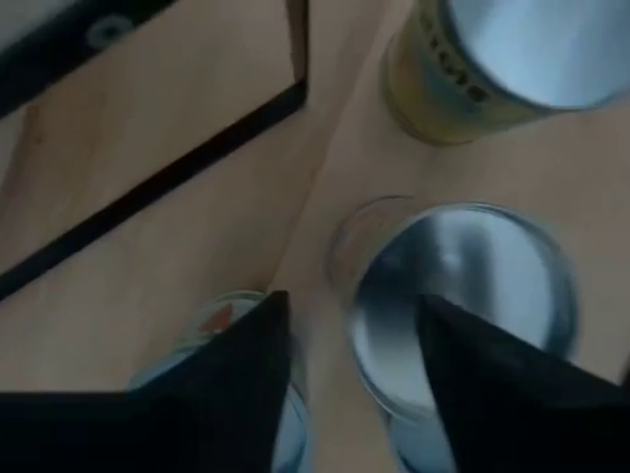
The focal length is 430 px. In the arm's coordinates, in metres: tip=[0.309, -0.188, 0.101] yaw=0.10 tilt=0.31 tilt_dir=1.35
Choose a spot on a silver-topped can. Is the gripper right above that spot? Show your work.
Silver-topped can: at (463, 251)
Spot straight below the gripper: (321, 267)
Error right in the image ≈ 0.030 m
Error up in the image ≈ 0.016 m
Image right, in the arm's axes = (cos(yaw), sin(yaw)) = (cos(0.10), sin(0.10)) = (0.995, 0.100)
Image up, in the arm's axes = (-sin(yaw), cos(yaw)) = (-0.100, 0.995)
Move = error right × image right + error up × image up = 0.030 × (0.995, 0.100) + 0.016 × (-0.100, 0.995) = (0.028, 0.019) m
New position = tip + move = (0.309, -0.188) + (0.028, 0.019) = (0.337, -0.169) m
Distance to move = √(0.028² + 0.019²) = 0.034 m
Lined up (within 0.02 m)? 0.034 ≥ 0.02, so no
